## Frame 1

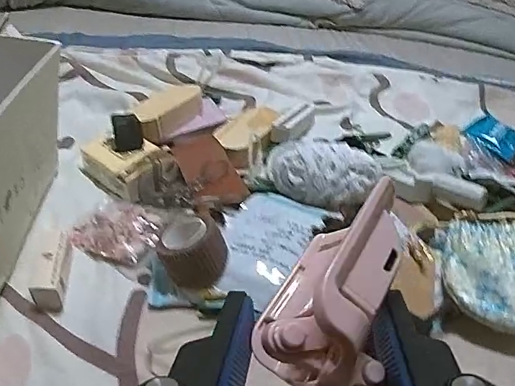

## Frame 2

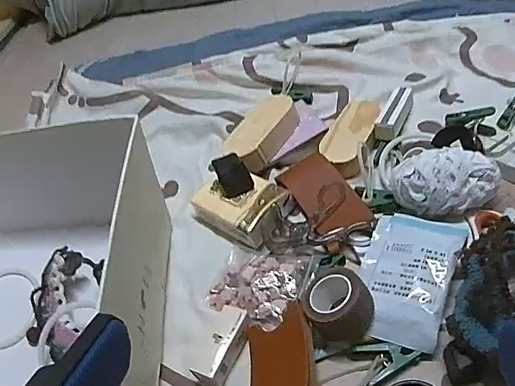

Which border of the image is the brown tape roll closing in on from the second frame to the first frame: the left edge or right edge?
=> left edge
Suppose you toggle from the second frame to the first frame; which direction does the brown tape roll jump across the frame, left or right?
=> left
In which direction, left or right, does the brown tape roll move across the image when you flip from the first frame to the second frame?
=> right
